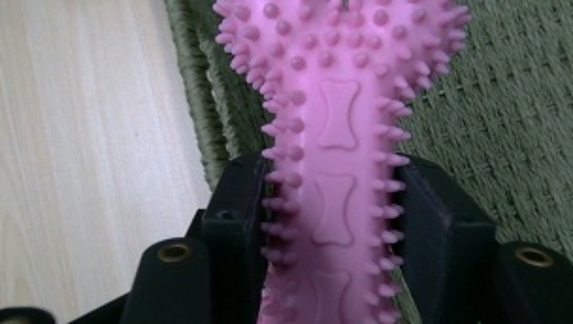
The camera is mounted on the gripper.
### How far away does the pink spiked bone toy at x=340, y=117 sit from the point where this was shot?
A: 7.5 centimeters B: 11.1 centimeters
A

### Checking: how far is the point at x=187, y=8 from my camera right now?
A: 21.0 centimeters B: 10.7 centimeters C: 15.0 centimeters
C

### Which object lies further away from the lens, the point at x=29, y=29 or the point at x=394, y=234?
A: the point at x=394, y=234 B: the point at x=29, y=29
B

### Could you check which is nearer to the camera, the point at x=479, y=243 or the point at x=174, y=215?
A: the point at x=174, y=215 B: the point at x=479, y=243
B

